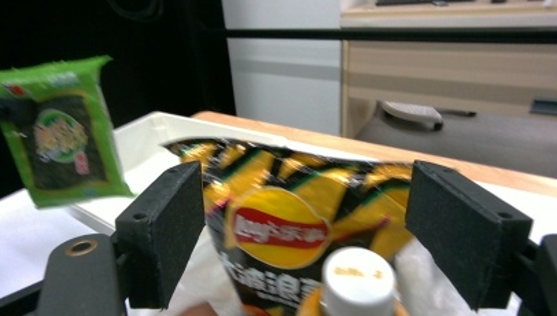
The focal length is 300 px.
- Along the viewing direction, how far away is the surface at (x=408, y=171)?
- 0.152 m
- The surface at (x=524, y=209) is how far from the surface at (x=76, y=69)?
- 0.532 m
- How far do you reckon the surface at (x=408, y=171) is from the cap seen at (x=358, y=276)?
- 0.061 m
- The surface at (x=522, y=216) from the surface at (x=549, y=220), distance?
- 0.406 m
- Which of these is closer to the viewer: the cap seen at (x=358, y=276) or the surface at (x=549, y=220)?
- the cap seen at (x=358, y=276)
